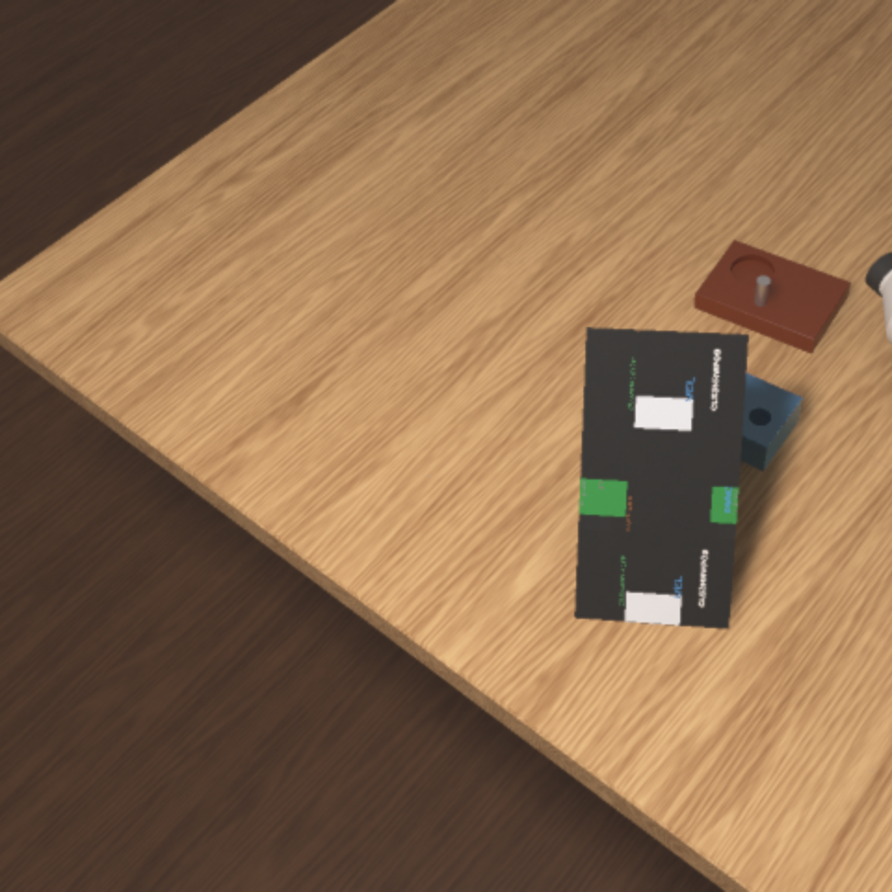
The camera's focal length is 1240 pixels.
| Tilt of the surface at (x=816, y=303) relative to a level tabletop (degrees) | 0 deg |
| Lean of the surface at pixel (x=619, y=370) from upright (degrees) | 42 deg |
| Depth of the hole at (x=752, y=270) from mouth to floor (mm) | 6 mm |
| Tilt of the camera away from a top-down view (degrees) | 38 deg |
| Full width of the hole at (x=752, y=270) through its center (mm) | 32 mm |
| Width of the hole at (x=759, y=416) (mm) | 15 mm |
